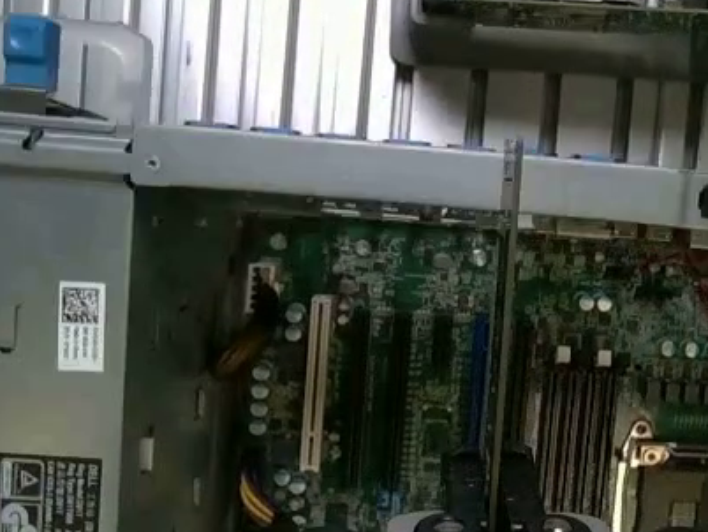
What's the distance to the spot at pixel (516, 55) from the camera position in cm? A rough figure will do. about 36 cm
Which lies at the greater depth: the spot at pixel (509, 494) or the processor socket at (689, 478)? the processor socket at (689, 478)
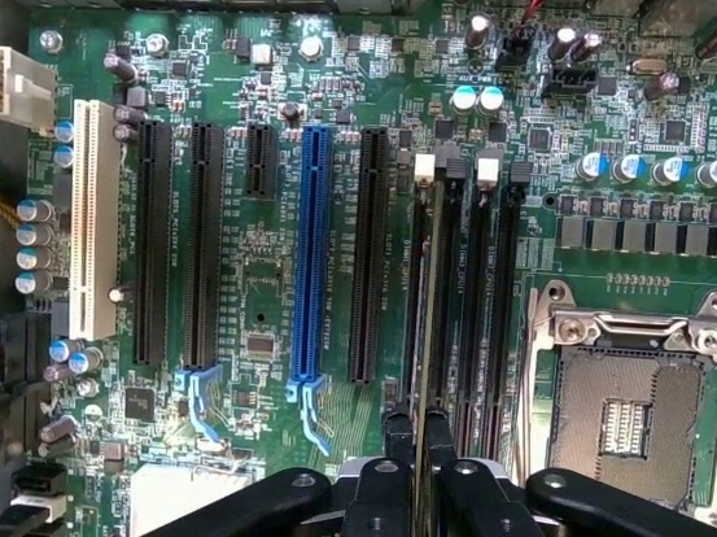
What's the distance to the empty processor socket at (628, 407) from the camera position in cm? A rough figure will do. about 18 cm
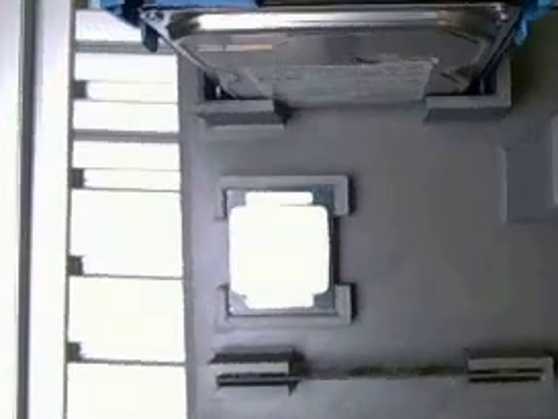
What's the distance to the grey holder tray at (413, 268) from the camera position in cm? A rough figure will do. about 35 cm
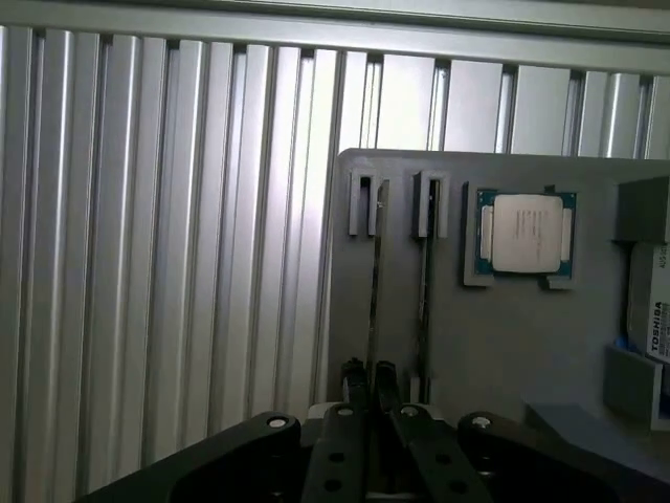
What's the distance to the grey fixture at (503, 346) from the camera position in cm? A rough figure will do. about 24 cm
